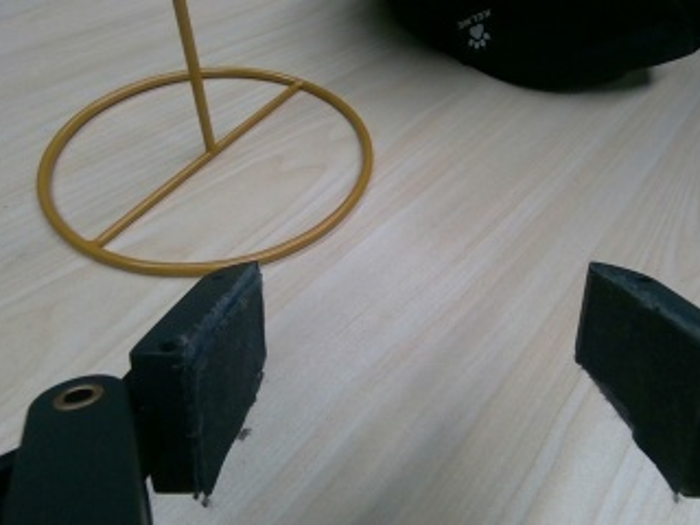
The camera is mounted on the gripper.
**What is the direct line distance between the spot at column 639, row 265 and the spot at column 585, row 410? Measure in centimetres.**
8.3 cm.

**Say whether the spot at column 434, row 375 is located less than 9 cm from the camera that shot this. True or false?**
False.

**How much distance separates the camera from the spot at column 101, row 84? Measure in centimetres.**
28.8 cm.

**What's the depth of the spot at column 585, row 410 in this frame? Measure in centimetres.**
16.3 cm.

**Need depth of the spot at column 462, row 368 from the camera. Measure in centimetres.**
17.3 cm.

**Depth-wise, which is further back, the spot at column 449, row 410 or the spot at column 639, row 265?**
The spot at column 639, row 265.

**The spot at column 637, row 130: less than 47 cm from camera? True or false?**
True.

**Now find how far the spot at column 434, row 375 is from the spot at column 101, row 84. Measure in centimetres.**
25.7 cm.

